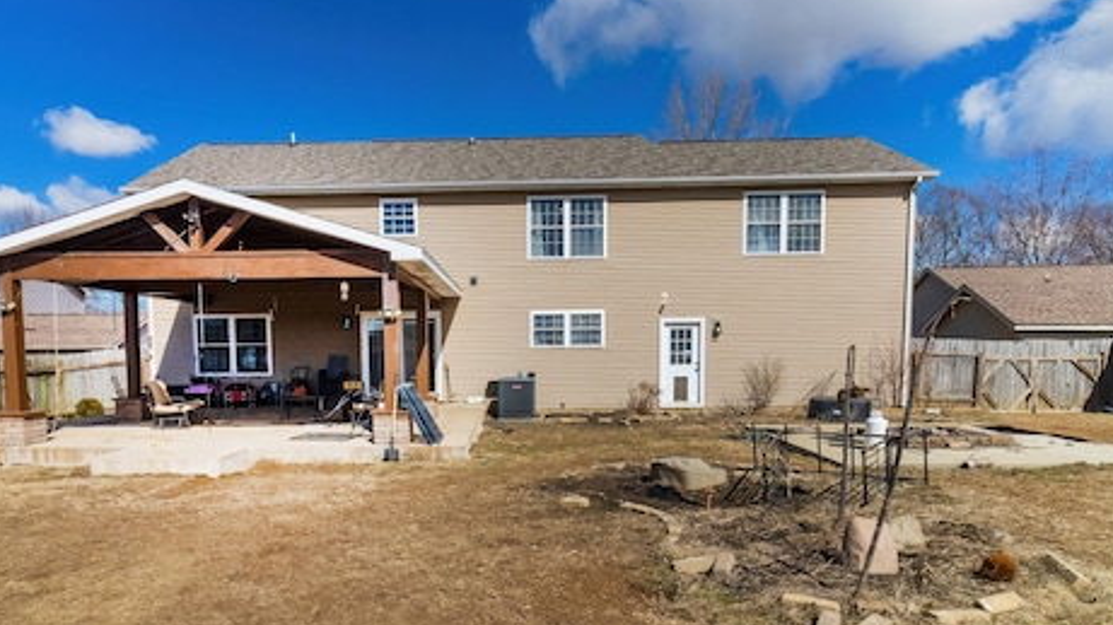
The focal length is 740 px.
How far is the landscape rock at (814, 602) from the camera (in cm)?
425.8
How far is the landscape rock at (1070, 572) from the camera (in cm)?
465.8
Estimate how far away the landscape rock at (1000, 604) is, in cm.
419.1
